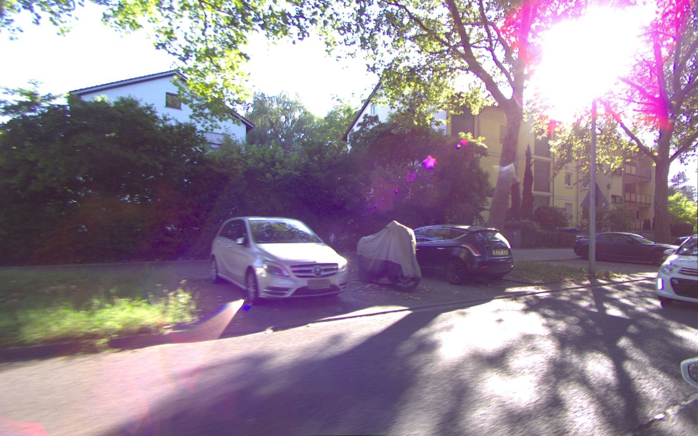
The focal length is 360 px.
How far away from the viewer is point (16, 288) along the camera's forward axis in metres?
5.98

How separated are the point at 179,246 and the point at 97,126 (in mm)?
4478

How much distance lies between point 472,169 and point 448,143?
1.94 metres

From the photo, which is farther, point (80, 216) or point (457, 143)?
point (457, 143)

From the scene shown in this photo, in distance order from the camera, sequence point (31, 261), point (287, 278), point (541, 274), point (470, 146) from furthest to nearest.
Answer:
point (470, 146), point (31, 261), point (541, 274), point (287, 278)

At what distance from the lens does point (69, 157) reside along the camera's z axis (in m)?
11.4

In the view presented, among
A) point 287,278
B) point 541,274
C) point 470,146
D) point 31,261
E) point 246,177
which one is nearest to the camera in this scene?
point 287,278

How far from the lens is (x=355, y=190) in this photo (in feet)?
50.1

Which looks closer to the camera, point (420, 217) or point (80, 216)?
point (80, 216)

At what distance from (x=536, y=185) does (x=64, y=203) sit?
1184 inches

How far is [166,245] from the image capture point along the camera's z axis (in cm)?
1301

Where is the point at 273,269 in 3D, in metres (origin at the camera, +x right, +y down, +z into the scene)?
(-1.32, 0.78, 6.00)

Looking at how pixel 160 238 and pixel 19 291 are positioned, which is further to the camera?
pixel 160 238

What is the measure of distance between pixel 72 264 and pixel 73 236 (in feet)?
2.64

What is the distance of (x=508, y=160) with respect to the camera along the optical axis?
40.1 ft

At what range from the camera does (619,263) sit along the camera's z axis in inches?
568

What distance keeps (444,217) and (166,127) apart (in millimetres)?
16851

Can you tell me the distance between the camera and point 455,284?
28.7 ft

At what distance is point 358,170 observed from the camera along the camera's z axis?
16.7 meters

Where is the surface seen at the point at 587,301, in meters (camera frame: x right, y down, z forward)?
(4.73, 1.56, 7.19)

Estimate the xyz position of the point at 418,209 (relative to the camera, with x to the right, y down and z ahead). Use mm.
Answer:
(3401, -559, 18216)

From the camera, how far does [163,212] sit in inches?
473

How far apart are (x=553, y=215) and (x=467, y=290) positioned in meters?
20.1
